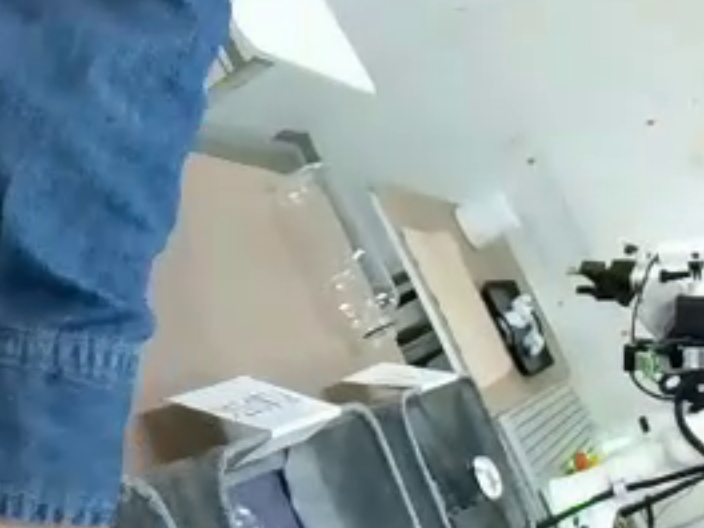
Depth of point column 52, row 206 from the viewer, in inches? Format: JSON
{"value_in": 14.0}
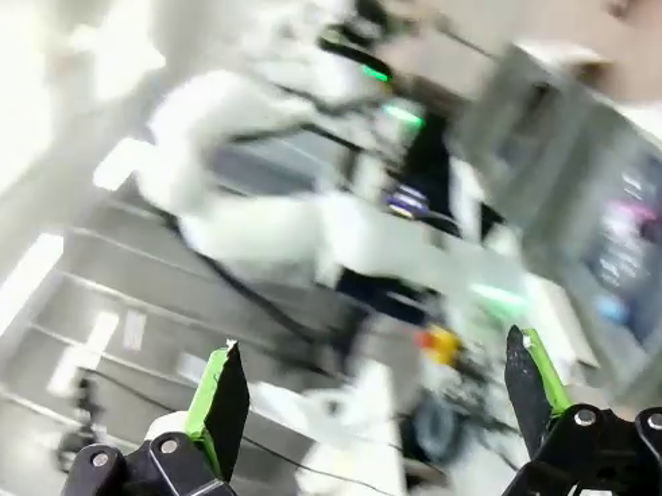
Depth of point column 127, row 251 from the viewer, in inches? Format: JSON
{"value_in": 142.0}
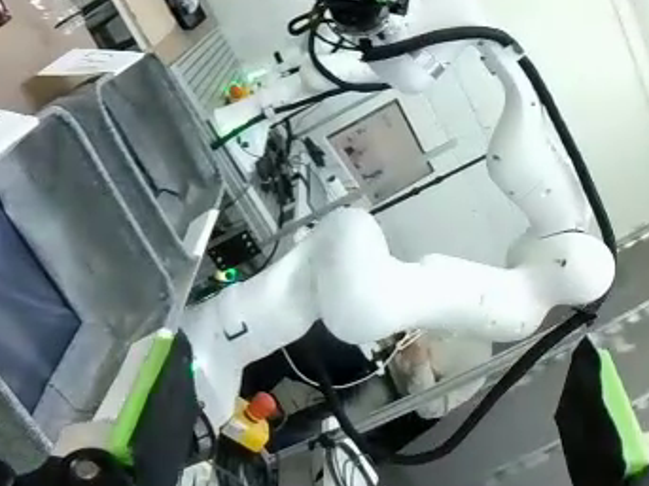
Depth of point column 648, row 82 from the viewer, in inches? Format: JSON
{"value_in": 138.5}
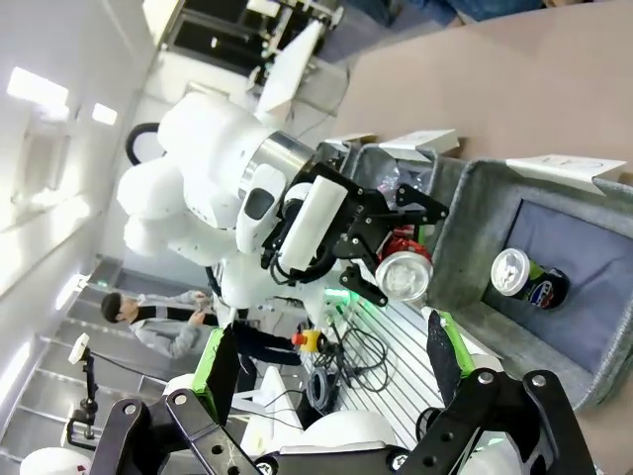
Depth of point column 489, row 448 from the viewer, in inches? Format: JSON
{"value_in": 16.2}
